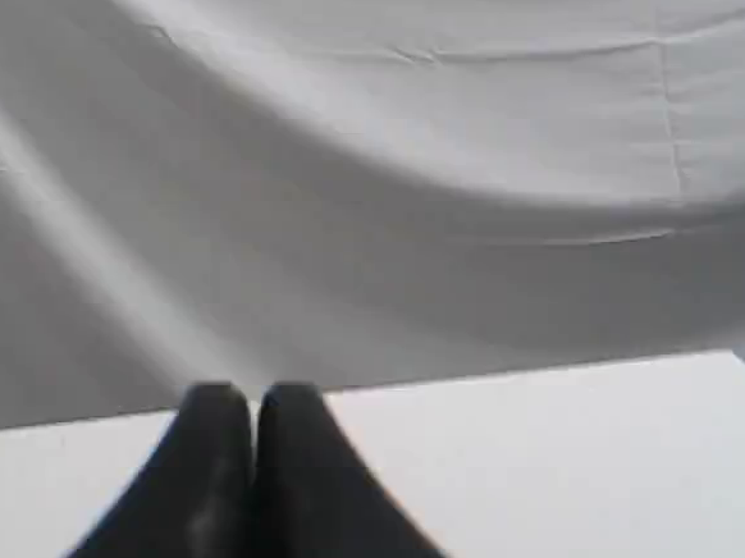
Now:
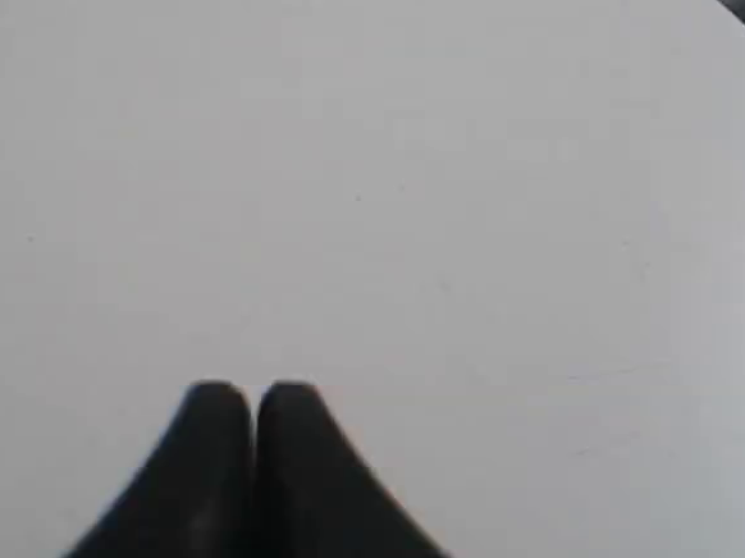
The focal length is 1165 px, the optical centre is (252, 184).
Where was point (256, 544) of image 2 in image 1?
on the gripper
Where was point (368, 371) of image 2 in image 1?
out of view
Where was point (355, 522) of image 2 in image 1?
on the gripper
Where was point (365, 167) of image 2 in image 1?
out of view
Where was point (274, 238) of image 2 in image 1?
out of view
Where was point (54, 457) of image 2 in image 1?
out of view
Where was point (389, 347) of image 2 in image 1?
out of view
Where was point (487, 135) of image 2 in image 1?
out of view
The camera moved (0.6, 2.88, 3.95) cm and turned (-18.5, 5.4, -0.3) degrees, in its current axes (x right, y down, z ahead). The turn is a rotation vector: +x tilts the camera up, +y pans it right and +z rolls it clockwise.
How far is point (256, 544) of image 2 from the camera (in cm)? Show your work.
In image 1: it moves with the camera, so can't triangulate
Depth by eye ≈ 10.4 cm
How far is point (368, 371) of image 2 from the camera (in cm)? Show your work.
In image 1: out of view, so can't triangulate
Depth by eye ≈ 38.2 cm
